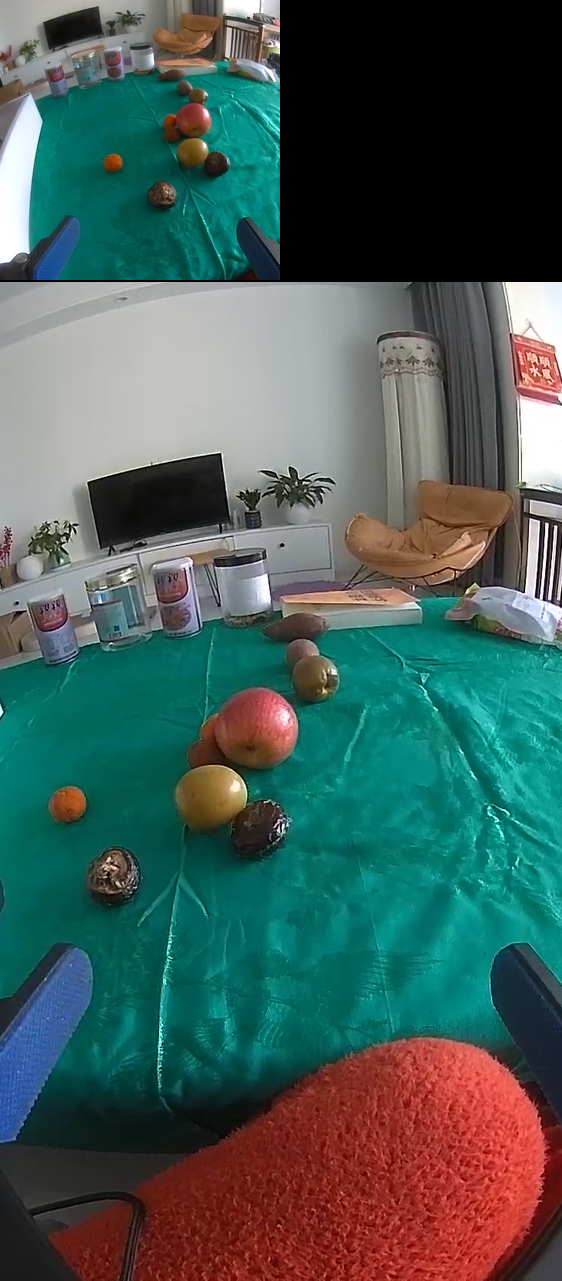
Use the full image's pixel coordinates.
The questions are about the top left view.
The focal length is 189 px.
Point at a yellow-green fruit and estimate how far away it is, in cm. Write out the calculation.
Position in the image: (192, 152)
Endpoints: (176, 157), (208, 148)
Size in the image = √((208 − 176)² + (157 − 148)²) = 33 px
Real size ≈ 5.2 cm
Distance = focal length × real size / size in the image = 189 × 5.2 / 33 = 29.8 cm
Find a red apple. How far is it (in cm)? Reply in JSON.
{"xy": [193, 119], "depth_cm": 32.6}
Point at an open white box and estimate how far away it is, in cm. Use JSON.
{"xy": [7, 157], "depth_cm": 23.1}
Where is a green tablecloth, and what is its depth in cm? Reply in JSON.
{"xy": [266, 151], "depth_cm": 33.0}
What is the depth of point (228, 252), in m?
0.210
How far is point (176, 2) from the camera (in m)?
1.996
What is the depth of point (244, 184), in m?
0.281
